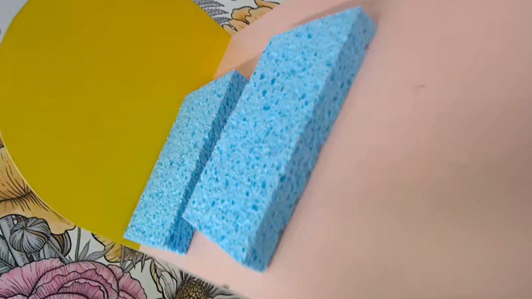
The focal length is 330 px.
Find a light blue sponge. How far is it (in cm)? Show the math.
Pixel: (263, 160)
Edges: (221, 247), (331, 15)
Span in the image = sqrt((331 - 221)^2 + (247 - 15)^2) = 257 px
Real span ≈ 11.7 cm
Depth = focal length * real span / span in the image = 330 * 11.7 / 257 = 15.0 cm
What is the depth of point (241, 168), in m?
0.17
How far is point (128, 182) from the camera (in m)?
0.25
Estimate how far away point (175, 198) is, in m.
0.21
